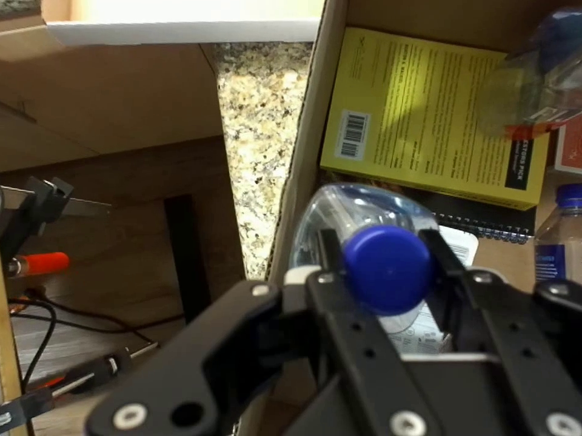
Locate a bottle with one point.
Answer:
[320,224]

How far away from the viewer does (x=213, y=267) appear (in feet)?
4.34

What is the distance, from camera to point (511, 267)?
0.44 metres

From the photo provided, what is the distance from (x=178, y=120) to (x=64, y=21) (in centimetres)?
58.4

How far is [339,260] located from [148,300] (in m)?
1.29

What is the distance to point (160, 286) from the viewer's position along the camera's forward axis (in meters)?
1.33

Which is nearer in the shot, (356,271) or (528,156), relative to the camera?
(356,271)

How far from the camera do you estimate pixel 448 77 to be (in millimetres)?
421

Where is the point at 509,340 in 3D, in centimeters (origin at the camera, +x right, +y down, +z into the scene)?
(4.6, 2.6, 9.2)

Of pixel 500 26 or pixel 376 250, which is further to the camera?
pixel 500 26

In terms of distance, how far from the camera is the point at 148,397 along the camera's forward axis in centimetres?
8.4

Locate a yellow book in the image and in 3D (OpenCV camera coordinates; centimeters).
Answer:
[425,115], at (12.8, -9.8, 42.0)

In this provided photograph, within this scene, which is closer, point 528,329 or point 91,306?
point 528,329

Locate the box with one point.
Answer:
[310, 139]

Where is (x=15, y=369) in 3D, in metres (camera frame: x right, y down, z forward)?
(-0.214, 0.118, 0.351)

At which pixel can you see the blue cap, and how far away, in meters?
[388,275], 0.148 meters

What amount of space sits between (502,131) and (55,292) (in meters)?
1.35

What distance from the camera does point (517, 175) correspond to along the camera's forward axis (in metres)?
0.41

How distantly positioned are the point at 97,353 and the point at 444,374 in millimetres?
1424

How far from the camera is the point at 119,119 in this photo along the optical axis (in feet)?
3.27

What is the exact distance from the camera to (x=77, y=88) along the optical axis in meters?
0.80
